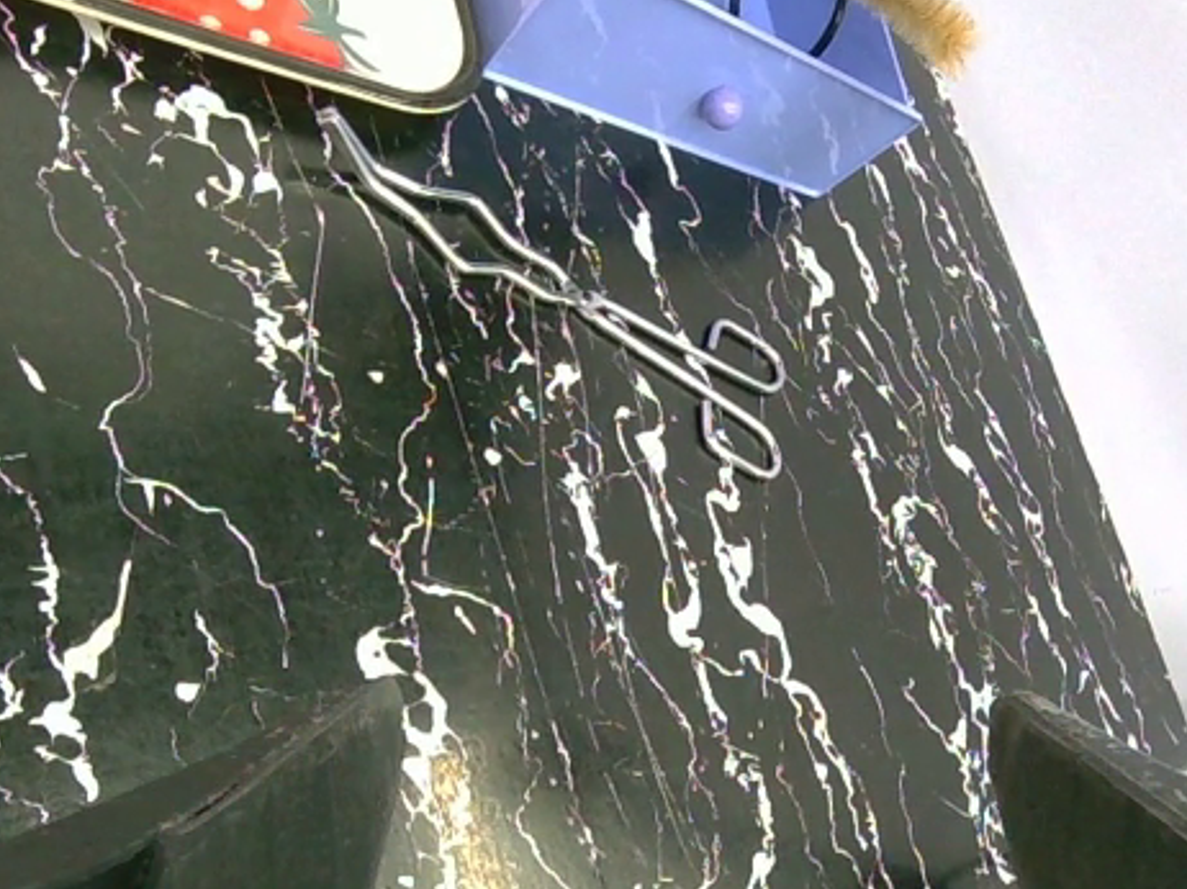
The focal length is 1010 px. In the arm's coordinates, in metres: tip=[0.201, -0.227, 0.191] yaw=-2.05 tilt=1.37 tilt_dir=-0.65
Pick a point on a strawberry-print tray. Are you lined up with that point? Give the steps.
Strawberry-print tray: at (376, 29)
Going straight down, the gripper lands at: (258, 863)
Gap right in the picture ~ -0.024 m, after correcting for the viewing angle (in raw pixels, the point is right of the landing spot)
Gap up in the picture ~ 0.307 m
Picture right, in the arm's axes = (cos(yaw), sin(yaw)) = (cos(-2.05), sin(-2.05)) = (-0.461, -0.887)
Picture up, in the arm's axes = (-sin(yaw), cos(yaw)) = (0.887, -0.461)
Move = gap right * picture right + gap up * picture up = -0.024 * (-0.461, -0.887) + 0.307 * (0.887, -0.461) = (0.283, -0.120) m
Target = tip + move = (0.201, -0.227) + (0.283, -0.120) = (0.484, -0.347) m
Length of the move = sqrt(0.283**2 + (-0.120)**2) = 0.307 m
Lined up (within 0.02 m)? 0.307 >= 0.02, so no
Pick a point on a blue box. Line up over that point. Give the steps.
Blue box: at (633, 42)
Going straight down, the gripper lands at: (258, 863)
Gap right in the picture ~ 0.066 m
Gap up in the picture ~ 0.342 m
Picture right, in the arm's axes = (cos(yaw), sin(yaw)) = (cos(-2.05), sin(-2.05)) = (-0.461, -0.887)
Picture up, in the arm's axes = (-sin(yaw), cos(yaw)) = (0.887, -0.461)
Move = gap right * picture right + gap up * picture up = 0.066 * (-0.461, -0.887) + 0.342 * (0.887, -0.461) = (0.273, -0.216) m
Target = tip + move = (0.201, -0.227) + (0.273, -0.216) = (0.474, -0.443) m
Length of the move = sqrt(0.273**2 + (-0.216)**2) = 0.348 m
Lined up before moving (within 0.02 m)? 0.348 >= 0.02, so no
